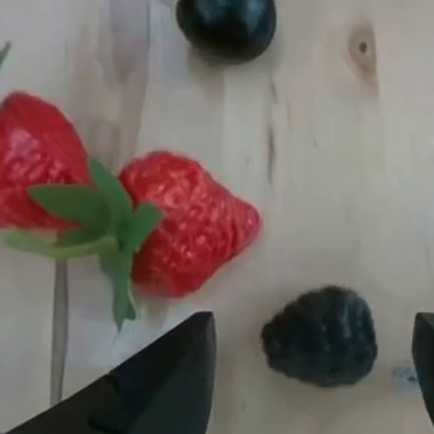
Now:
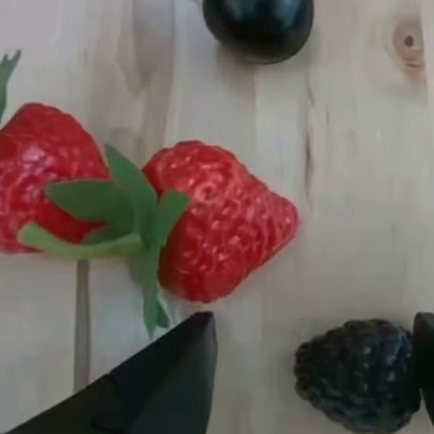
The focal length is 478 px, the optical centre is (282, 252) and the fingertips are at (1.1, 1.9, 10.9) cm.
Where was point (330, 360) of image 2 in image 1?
[291, 330]
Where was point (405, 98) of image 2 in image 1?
[359, 99]
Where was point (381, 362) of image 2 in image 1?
[337, 322]
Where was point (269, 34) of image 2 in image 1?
[236, 37]
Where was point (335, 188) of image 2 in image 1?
[296, 178]
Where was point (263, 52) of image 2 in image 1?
[230, 53]
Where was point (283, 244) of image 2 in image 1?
[246, 243]
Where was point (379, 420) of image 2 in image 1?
[341, 371]
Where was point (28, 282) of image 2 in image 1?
[9, 265]
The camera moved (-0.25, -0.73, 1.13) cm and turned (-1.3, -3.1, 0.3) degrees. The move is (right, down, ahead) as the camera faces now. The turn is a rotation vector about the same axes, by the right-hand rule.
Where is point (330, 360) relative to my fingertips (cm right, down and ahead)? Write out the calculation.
Match in image 1: (291, 330)
Lens distortion: small
Corrected for the turn = (291, 330) rotated by (1.3, 3.1, -0.3) degrees = (317, 319)
Parallax in y = 319 − 360 = -41 px
Pixels from centre = 319 − 252 = 67 px
Depth = (focal length × move down − pixels from centre × move ahead) ÷ parallax = (478 × (-0.73) − 67 × 1.13) ÷ (-41) = (-348.94 − 75.71) ÷ (-41) = -424.65 ÷ (-41) = 10.4 cm
Right of the camera = (x − centre x) × depth ÷ focal length = (330 − 282) × 10.4 ÷ 478 = 1.0 cm
Down from the camera = (y − centre y) × depth ÷ focal length = (360 − 252) × 10.4 ÷ 478 = 2.3 cm
From the fingertips = (right, down, depth) − fingertips = (1.0, 2.3, 10.4) − (1.1, 1.9, 10.9) = (-0.1, 0.4, -0.5) cm
Is that point where the fingertips would close? yes
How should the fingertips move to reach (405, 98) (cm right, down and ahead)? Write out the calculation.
Match in image 1: (359, 99)
Lens distortion: small
Corrected for the turn = (359, 99) rotated by (1.3, 3.1, -0.3) degrees = (386, 85)
Parallax in x = 386 − 405 = -19 px
Pixels from centre = 386 − 282 = 104 px
Depth = (focal length × move right − pixels from centre × move ahead) ÷ parallax = (478 × (-0.25) − 104 × 1.13) ÷ (-19) = (-119.5 − 117.52) ÷ (-19) = -237.02 ÷ (-19) = 12.5 cm
Right of the camera = (x − centre x) × depth ÷ focal length = (405 − 282) × 12.5 ÷ 478 = 3.2 cm
Down from the camera = (y − centre y) × depth ÷ focal length = (98 − 252) × 12.5 ÷ 478 = -4.0 cm
From the fingertips = (right, down, depth) − fingertips = (3.2, -4.0, 12.5) − (1.1, 1.9, 10.9) = (2.1, -5.9, 1.6) cm
Is that point where the fingertips would close? no
